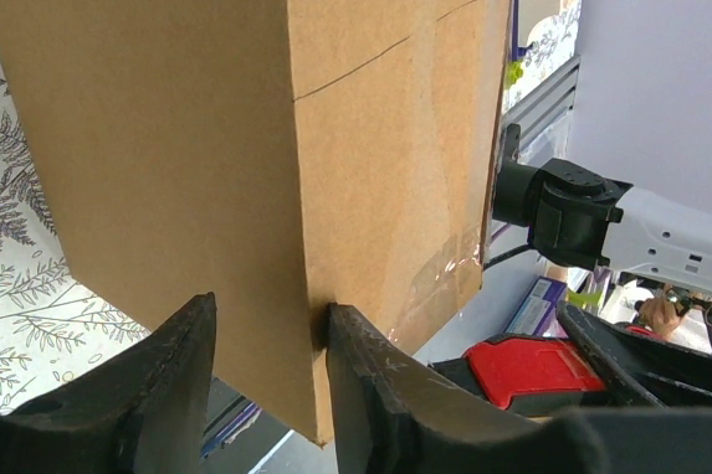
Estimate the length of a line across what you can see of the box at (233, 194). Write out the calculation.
Actual size ~ 18.2 cm
Opposite edges: (46, 194), (487, 194)
Apparent size = 487 - 46 = 441 px
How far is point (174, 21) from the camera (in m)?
0.12
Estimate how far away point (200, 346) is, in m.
0.12
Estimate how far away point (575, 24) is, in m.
0.69
